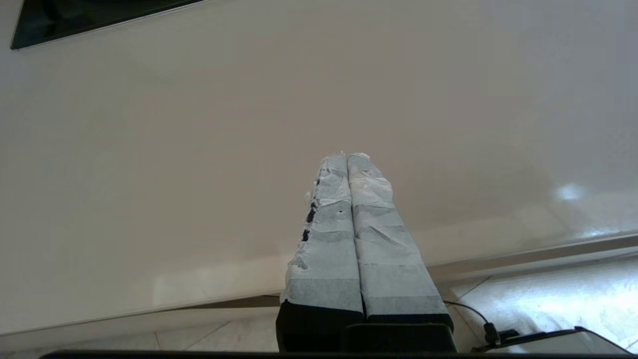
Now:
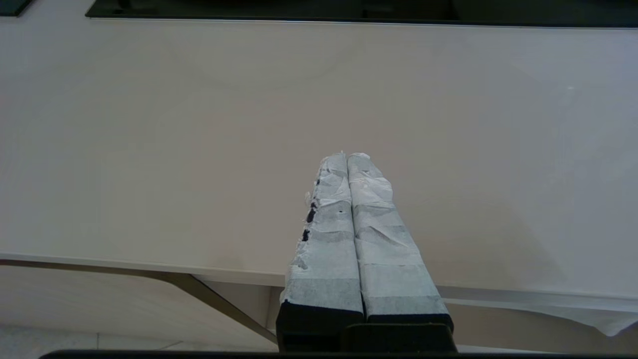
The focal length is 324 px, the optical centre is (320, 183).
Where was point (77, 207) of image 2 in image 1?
[74, 264]
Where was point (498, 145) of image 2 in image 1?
[488, 83]
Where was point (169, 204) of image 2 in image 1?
[161, 237]
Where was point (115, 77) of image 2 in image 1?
[66, 113]
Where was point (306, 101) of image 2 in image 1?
[271, 87]
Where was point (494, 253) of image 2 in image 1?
[504, 206]
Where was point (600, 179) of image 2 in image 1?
[608, 93]
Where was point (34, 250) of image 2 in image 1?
[47, 318]
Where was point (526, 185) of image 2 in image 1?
[527, 122]
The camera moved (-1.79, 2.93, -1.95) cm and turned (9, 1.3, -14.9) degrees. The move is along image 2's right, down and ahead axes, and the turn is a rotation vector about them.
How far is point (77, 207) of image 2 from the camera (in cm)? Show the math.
In image 1: (74, 264)
Lens distortion: small
Without the rotation = (74, 264) rotated by (-9, -1.3, 14.9) degrees = (33, 250)
Disparity in x = 33 − 77 = -44 px
Pixels from centre = 33 − 320 = -287 px
Depth = (focal length × move right − pixels from centre × move ahead) ÷ disparity = (324 × (-1.79) − (-287) × (-1.95)) ÷ (-44) = (-579.96 − 559.65) ÷ (-44) = -1139.61 ÷ (-44) = 25.9 cm
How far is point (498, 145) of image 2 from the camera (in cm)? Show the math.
In image 1: (488, 83)
Lens distortion: small
Without the rotation = (488, 83) rotated by (-9, -1.3, 14.9) degrees = (488, 180)
Disparity in y = 180 − 145 = 35 px
Pixels from centre = 180 − 183 = -3 px
Depth = (focal length × move down − pixels from centre × move ahead) ÷ disparity = (324 × 2.93 − (-3) × (-1.95)) ÷ 35 = (949.32 − 5.85) ÷ 35 = 943.47 ÷ 35 = 27.0 cm
